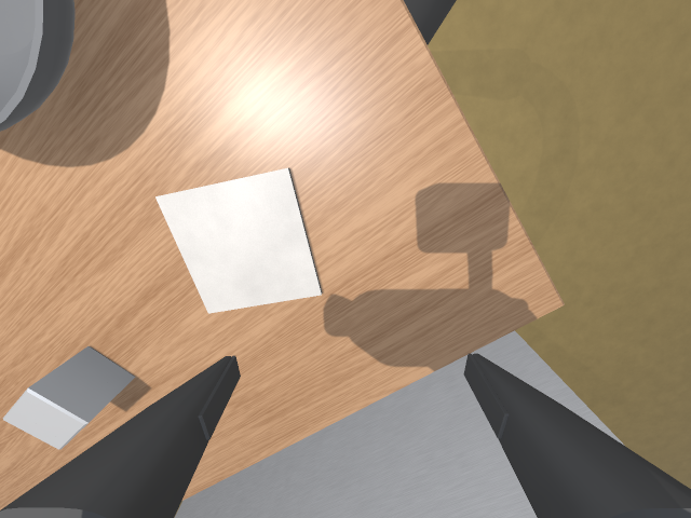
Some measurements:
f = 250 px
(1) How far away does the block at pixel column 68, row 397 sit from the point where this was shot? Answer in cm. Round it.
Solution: 19 cm
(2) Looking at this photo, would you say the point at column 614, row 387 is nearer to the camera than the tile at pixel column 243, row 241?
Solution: Nope
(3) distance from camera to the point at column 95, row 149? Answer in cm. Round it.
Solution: 16 cm
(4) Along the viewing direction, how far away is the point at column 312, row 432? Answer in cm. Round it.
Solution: 25 cm
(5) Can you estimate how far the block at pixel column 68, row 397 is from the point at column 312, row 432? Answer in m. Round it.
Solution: 0.20 m
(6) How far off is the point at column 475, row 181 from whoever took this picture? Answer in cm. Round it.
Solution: 16 cm
